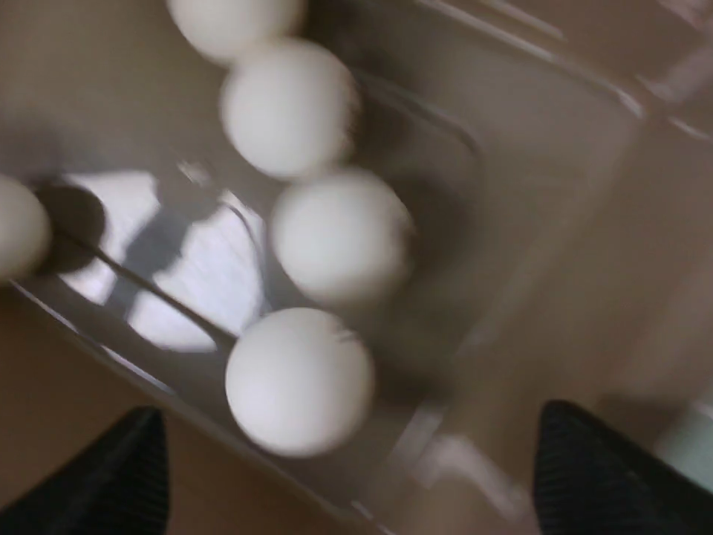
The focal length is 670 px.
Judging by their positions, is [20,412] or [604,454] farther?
[20,412]

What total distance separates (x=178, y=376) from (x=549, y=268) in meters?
0.134

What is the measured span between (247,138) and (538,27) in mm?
94

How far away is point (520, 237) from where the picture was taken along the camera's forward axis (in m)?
0.212

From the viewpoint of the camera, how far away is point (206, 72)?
0.236 meters

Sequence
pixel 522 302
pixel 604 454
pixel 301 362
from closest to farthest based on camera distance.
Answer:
pixel 604 454, pixel 301 362, pixel 522 302

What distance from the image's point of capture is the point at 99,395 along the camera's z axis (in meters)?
0.228

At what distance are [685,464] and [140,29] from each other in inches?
9.07

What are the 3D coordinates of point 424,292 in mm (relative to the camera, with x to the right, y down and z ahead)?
(22, 8, 220)

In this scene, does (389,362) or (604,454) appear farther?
(389,362)

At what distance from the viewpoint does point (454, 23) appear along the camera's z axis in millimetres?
214

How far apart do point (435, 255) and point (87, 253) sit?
0.131 meters

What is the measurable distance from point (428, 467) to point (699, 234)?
109 millimetres

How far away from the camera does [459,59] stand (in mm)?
214

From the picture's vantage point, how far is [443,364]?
0.721 ft

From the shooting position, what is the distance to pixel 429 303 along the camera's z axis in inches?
8.66

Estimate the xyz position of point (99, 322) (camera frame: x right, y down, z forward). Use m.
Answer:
(-0.097, 0.020, 0.249)

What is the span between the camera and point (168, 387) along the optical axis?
244mm

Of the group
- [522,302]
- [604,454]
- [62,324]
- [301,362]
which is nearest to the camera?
[604,454]

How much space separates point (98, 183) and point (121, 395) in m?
0.079

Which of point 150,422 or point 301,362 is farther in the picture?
point 301,362

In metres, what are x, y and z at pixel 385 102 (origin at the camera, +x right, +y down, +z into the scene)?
(0.009, -0.053, 0.220)

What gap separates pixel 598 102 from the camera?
205mm
